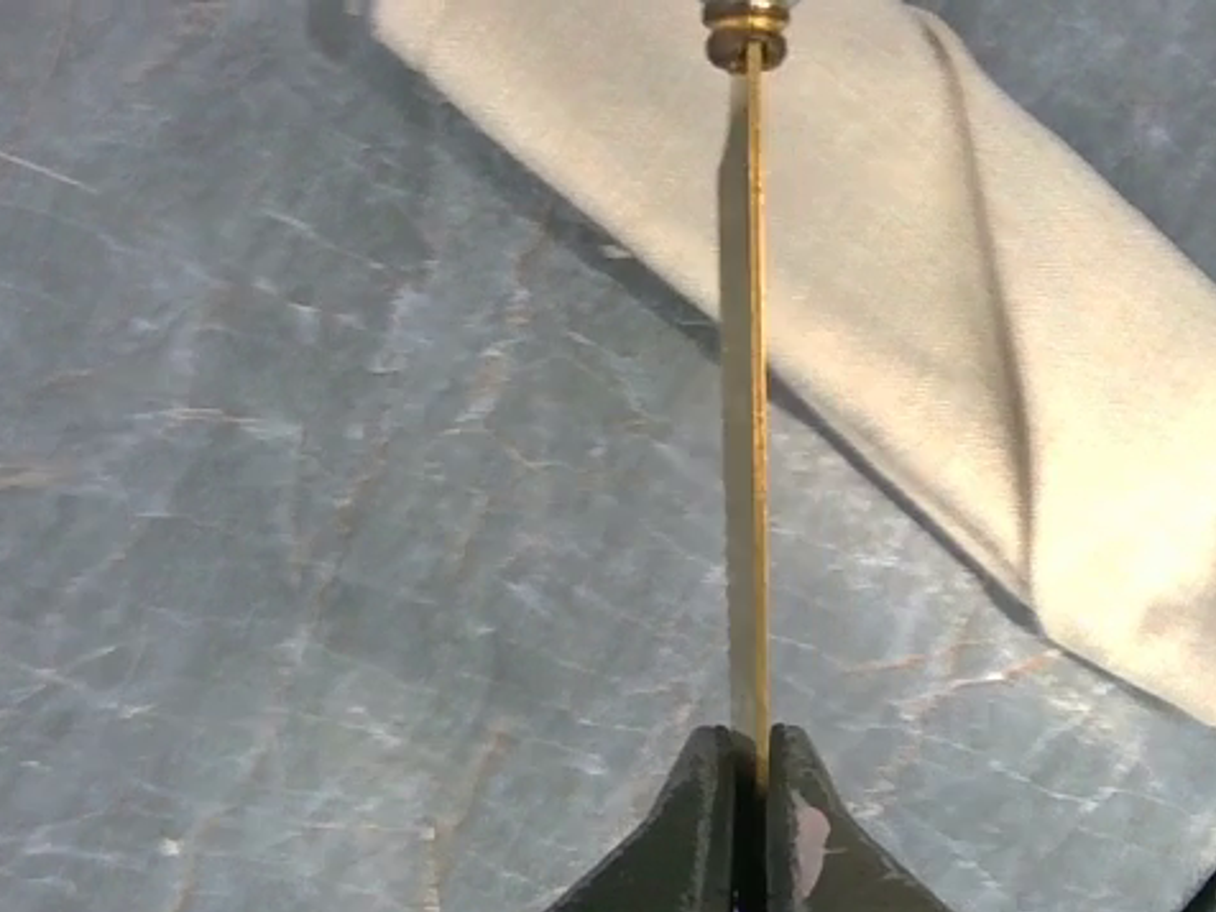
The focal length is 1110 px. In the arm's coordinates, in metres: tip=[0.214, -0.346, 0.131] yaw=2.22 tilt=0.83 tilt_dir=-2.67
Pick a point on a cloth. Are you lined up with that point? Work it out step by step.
Cloth: at (1122, 448)
Where the gripper would land if lowered straight down: (667, 659)
Gap right in the image ≈ 0.102 m
Gap up in the image ≈ 0.049 m
Image right, in the arm's axes = (cos(yaw), sin(yaw)) = (cos(2.22), sin(2.22)) = (-0.605, 0.797)
Image up, in the arm's axes = (-sin(yaw), cos(yaw)) = (-0.797, -0.605)
Move = gap right * image right + gap up * image up = 0.102 * (-0.605, 0.797) + 0.049 * (-0.797, -0.605) = (-0.101, 0.052) m
New position = tip + move = (0.214, -0.346) + (-0.101, 0.052) = (0.113, -0.294) m
Length of the move = sqrt((-0.101)^2 + 0.052^2) = 0.114 m
Lined up (within 0.02 m)? 0.114 >= 0.02, so no
